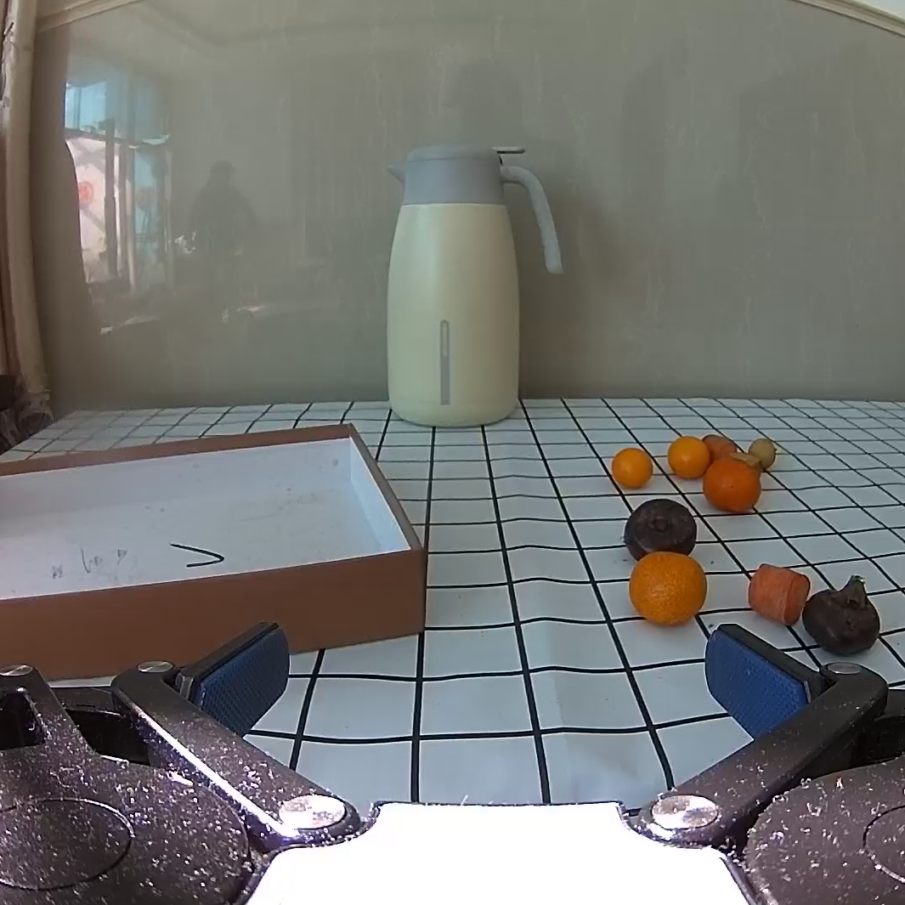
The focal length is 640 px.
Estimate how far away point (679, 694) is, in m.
0.261
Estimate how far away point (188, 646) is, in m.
0.262
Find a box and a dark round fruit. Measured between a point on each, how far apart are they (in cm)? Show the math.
Box: at (76, 565), depth ≈ 33.8 cm
Dark round fruit: at (658, 527), depth ≈ 36.6 cm
Offset across the image ≈ 36.2 cm
Depth offset = 36.6 − 33.8 = 2.8 cm
Distance = √(offset across the image² + depth offset²) = √(36.2² + 2.8²) = 36.3 cm
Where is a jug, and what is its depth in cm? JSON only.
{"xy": [455, 270], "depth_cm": 56.9}
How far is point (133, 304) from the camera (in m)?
0.683
